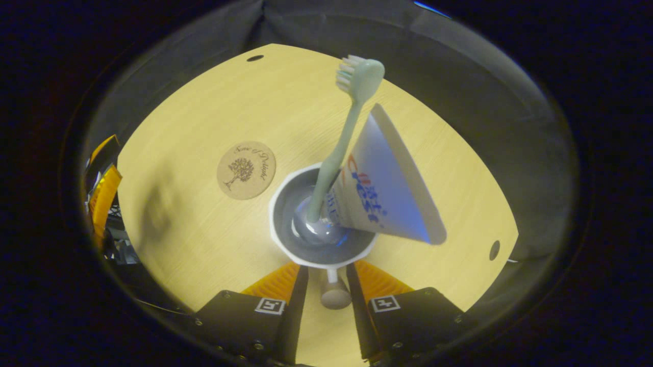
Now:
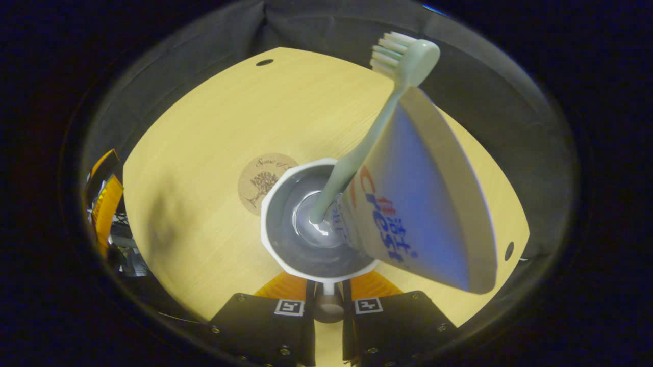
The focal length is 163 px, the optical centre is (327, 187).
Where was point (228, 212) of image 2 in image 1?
[208, 195]
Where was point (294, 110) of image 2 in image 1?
[275, 102]
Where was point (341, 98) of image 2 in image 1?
[320, 91]
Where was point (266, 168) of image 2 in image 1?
[242, 155]
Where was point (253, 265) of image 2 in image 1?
[226, 246]
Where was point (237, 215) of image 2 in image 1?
[215, 198]
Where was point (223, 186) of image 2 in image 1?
[205, 171]
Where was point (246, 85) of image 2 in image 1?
[236, 80]
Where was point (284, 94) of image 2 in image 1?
[268, 88]
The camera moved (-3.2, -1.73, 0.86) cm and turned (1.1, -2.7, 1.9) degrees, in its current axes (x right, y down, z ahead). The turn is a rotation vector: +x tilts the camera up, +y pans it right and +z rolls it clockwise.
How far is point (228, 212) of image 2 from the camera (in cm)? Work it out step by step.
Match in image 1: (208, 195)
Lens distortion: too large to triangulate
Depth by eye ~ 20.6 cm
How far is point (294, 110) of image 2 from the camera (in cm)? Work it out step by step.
Match in image 1: (275, 102)
Lens distortion: too large to triangulate
Depth by eye ~ 25.0 cm
